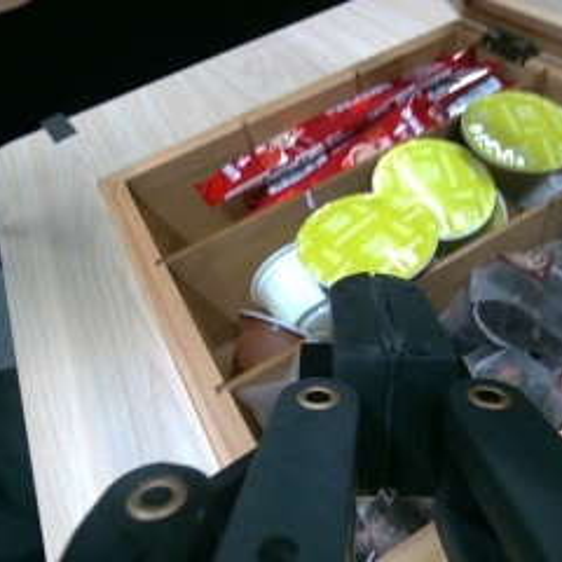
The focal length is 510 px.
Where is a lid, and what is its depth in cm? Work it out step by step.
Location: (371, 232)
Edges: (296, 243), (436, 230)
Apparent size = sqrt((436 - 296)**2 + (243 - 230)**2) = 141 px
Actual size ~ 5.2 cm
Depth = focal length * actual size / apparent size = 510 * 5.2 / 141 = 18.8 cm
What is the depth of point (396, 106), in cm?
24.6
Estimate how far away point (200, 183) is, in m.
0.246
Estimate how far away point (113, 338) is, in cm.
28.3
